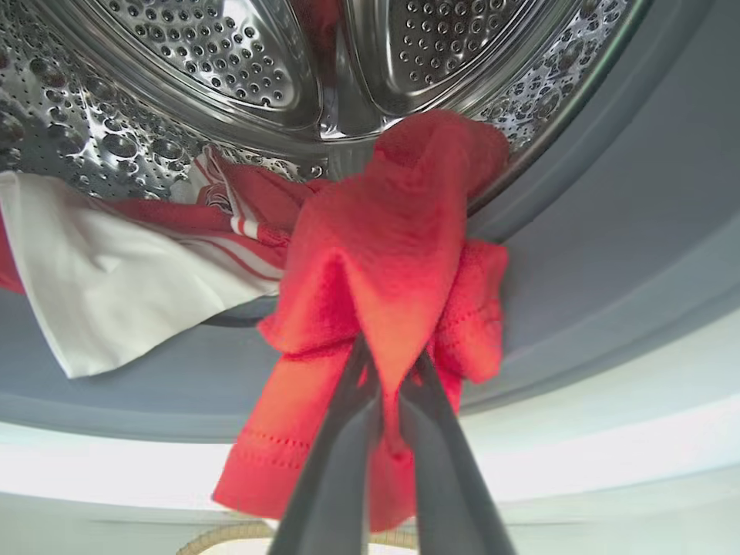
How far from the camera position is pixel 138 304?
0.164m

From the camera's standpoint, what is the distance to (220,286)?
182 millimetres

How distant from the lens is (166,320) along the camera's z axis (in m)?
0.171

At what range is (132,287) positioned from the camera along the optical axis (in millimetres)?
161

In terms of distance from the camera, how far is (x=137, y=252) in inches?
6.50

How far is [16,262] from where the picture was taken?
13.6cm

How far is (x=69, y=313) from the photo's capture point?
0.150 meters

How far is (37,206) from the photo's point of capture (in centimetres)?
14.5
